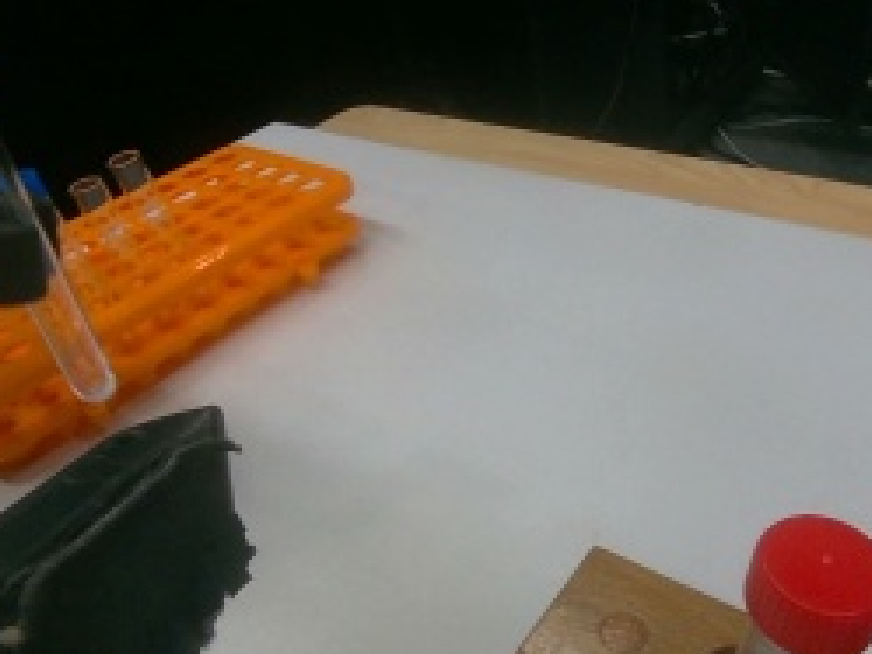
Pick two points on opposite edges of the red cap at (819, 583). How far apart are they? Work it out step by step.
Physical size ≈ 2.2 cm
Edge pixels: (797, 651), (840, 521)
Size in the image = sqrt((840 - 797)^2 + (651 - 521)^2) = 137 px
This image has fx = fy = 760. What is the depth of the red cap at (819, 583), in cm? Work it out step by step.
Depth = focal length * physical size / size in the image = 760 * 2.2 / 137 = 12.2 cm
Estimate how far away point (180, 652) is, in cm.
7.4
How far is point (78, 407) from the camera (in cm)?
35.6
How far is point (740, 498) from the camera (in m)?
0.291
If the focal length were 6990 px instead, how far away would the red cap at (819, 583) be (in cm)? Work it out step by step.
Depth = focal length * physical size / size in the image = 6990 * 2.2 / 137 = 112.2 cm
